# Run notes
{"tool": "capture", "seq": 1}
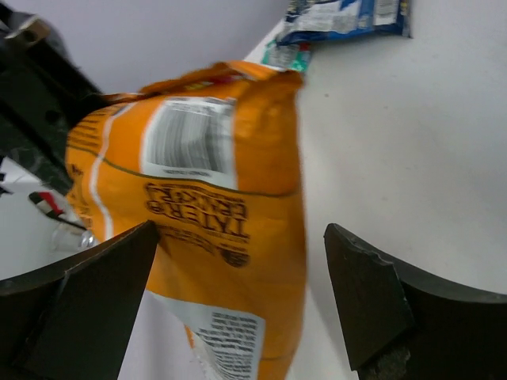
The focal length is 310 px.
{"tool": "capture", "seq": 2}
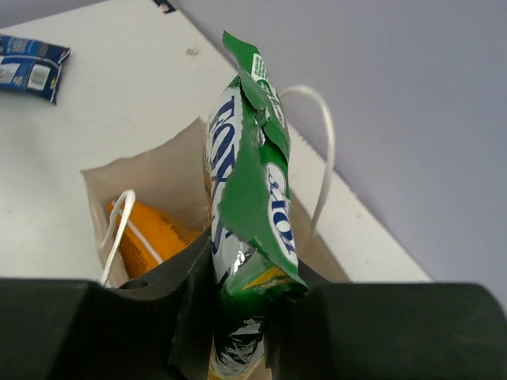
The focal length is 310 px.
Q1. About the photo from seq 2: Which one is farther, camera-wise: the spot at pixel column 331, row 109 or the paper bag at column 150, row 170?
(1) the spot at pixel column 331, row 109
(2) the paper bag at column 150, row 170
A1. (1)

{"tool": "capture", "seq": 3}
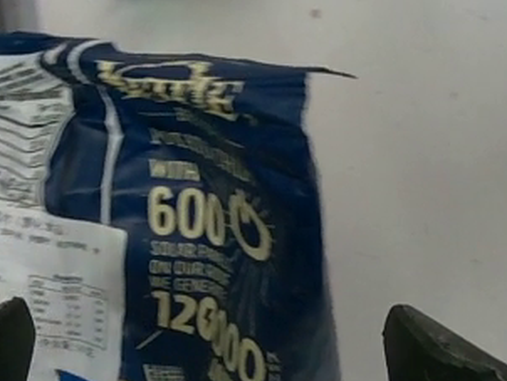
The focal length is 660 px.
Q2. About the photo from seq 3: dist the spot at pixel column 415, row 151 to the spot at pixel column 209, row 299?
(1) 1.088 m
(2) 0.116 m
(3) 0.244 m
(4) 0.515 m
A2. (3)

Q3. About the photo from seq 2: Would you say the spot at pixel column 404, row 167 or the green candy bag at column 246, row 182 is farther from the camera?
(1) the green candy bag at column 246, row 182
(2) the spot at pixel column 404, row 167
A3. (2)

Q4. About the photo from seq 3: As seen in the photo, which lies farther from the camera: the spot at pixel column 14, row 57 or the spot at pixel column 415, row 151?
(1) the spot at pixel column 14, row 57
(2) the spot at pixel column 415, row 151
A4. (2)

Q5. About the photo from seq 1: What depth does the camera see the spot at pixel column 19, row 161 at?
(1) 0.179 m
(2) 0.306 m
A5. (1)

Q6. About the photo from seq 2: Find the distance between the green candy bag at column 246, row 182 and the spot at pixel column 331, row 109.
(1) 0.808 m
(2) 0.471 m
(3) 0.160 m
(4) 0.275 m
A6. (2)

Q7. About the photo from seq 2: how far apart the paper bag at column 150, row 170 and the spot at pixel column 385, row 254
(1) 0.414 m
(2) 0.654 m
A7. (1)

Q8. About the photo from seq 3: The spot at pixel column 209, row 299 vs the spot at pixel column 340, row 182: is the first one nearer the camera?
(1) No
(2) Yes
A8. (2)

